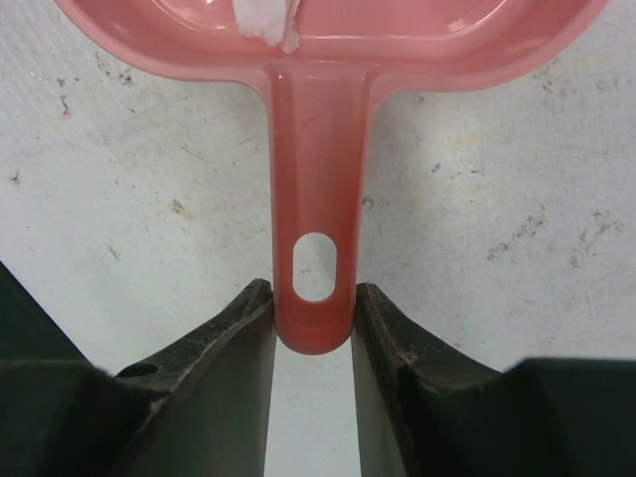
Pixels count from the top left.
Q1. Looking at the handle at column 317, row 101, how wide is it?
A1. 25 mm.

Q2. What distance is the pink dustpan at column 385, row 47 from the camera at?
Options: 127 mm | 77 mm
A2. 127 mm

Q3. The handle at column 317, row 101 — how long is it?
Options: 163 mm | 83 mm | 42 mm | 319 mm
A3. 83 mm

